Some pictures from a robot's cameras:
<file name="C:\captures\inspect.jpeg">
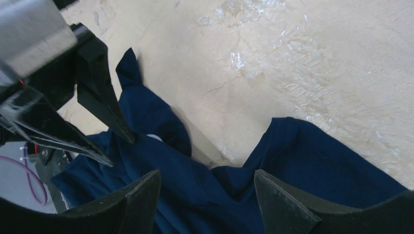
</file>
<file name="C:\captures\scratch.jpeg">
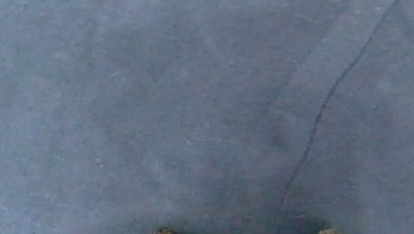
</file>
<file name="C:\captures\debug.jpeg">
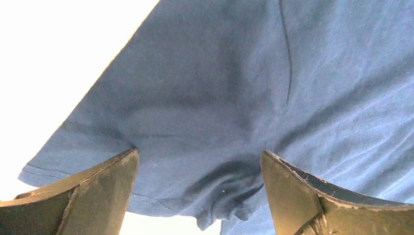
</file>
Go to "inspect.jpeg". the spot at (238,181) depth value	22.5 centimetres
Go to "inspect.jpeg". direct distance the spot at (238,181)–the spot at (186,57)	18.1 centimetres
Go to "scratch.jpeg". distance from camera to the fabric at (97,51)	14.4 centimetres
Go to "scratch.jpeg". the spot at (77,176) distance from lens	14.9 centimetres
